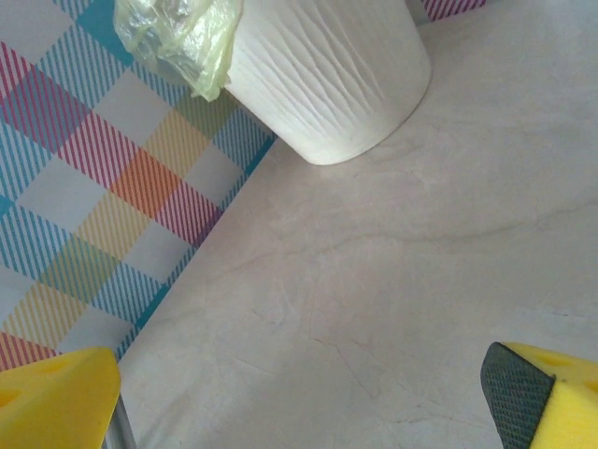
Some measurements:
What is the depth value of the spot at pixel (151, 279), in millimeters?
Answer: 659
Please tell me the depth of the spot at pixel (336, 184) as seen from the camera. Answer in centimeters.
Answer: 47.0
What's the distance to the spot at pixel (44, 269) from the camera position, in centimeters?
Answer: 56.1
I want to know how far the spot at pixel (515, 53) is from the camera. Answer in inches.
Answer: 15.4
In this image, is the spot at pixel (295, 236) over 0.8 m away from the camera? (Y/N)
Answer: N
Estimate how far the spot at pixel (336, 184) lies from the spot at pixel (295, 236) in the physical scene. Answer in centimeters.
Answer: 8.4
